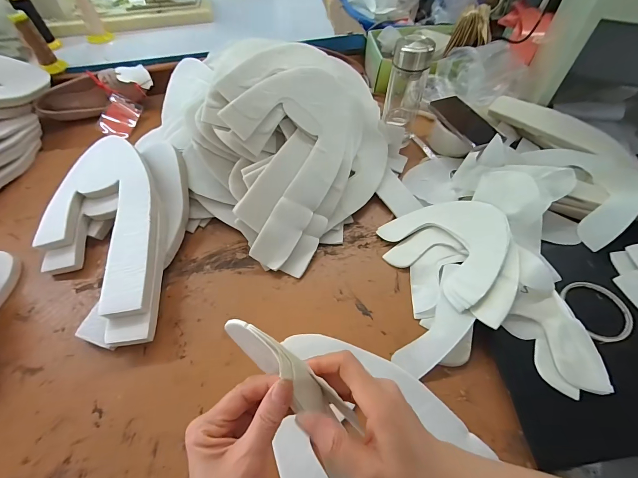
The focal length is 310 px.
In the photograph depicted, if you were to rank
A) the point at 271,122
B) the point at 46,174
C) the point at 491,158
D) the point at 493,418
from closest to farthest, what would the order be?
the point at 493,418
the point at 271,122
the point at 491,158
the point at 46,174

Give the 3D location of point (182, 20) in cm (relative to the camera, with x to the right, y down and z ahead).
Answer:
(-39.4, -63.3, 88.3)

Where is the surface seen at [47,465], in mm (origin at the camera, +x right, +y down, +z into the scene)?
(-308, 257, 347)

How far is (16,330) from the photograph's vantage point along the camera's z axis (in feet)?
1.430

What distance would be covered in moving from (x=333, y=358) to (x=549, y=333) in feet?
1.037

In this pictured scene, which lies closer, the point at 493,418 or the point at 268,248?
the point at 493,418

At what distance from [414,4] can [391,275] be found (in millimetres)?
997

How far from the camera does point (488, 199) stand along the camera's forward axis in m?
0.517

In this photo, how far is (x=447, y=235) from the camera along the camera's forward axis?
1.624ft

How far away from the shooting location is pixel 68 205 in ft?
1.631

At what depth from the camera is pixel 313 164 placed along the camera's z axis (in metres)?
0.498

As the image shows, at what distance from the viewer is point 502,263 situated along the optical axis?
429mm

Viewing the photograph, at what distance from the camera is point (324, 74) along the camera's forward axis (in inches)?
20.36

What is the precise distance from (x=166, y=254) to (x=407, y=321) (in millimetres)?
377

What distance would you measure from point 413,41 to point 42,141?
0.819 metres

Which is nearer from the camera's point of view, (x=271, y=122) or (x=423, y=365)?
(x=423, y=365)

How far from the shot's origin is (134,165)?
492 millimetres

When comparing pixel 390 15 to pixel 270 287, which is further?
pixel 390 15

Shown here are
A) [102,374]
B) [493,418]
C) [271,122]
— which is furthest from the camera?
[271,122]

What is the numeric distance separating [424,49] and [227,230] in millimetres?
460

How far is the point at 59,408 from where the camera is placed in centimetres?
38.1

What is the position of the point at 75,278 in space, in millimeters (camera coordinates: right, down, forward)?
(-385, 63, 484)

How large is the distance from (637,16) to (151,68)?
131.8cm
